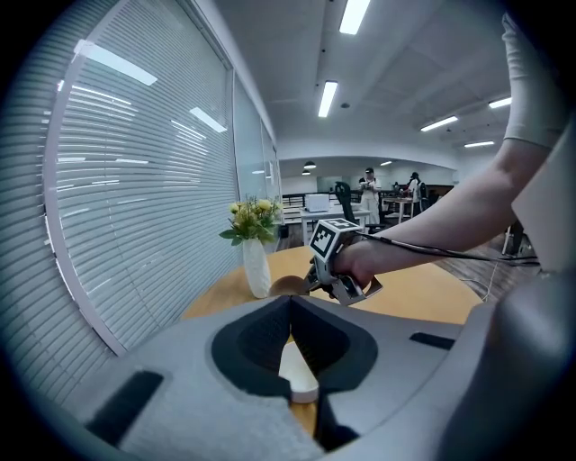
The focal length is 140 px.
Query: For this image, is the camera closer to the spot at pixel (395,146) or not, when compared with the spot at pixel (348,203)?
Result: no
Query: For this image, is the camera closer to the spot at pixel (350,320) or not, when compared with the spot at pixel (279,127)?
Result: yes
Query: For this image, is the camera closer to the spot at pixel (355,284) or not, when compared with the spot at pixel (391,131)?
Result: yes
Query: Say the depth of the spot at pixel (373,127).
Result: approximately 3.29 metres
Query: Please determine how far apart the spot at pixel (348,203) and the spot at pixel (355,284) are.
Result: approximately 1.21 metres
